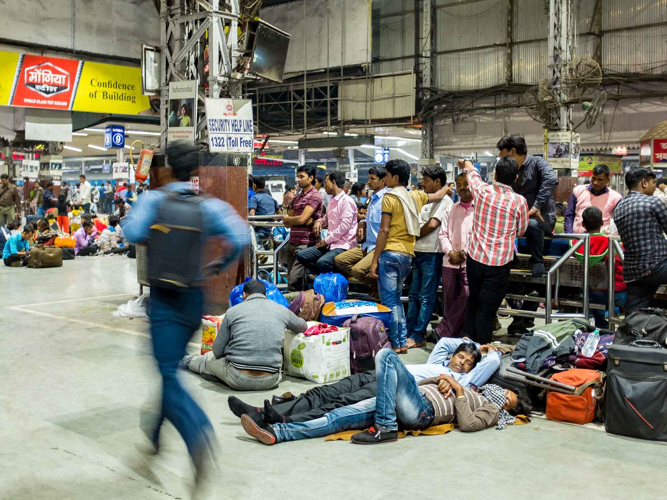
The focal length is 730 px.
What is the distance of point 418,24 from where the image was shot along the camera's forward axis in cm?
2316

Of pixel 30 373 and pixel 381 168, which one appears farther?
pixel 381 168

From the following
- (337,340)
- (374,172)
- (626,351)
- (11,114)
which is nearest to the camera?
(626,351)

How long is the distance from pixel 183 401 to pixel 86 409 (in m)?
2.03

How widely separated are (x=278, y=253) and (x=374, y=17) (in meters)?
15.9

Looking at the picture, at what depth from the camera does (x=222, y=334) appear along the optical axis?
5.92 m

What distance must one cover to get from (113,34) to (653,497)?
2072 centimetres

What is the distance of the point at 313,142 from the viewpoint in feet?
79.6

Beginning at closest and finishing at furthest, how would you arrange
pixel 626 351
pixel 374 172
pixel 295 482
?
pixel 295 482 → pixel 626 351 → pixel 374 172

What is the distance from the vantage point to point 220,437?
4.98 metres

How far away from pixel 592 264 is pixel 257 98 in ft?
65.7

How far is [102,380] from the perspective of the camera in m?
6.44

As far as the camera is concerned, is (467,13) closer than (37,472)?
No

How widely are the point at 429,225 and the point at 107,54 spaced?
54.0 ft

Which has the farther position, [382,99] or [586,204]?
[382,99]

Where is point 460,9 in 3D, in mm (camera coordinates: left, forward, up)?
(-3885, 22539, 7372)

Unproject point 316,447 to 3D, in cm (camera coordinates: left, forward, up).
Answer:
(11, 478, -128)

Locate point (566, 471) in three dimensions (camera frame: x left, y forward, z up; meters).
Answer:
(-1.39, 4.43, -1.33)

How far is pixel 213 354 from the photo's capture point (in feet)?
20.8

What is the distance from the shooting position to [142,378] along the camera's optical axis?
651 cm

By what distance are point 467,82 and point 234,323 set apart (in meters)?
18.3

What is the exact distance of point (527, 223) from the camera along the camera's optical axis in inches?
274

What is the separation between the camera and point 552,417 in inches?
217
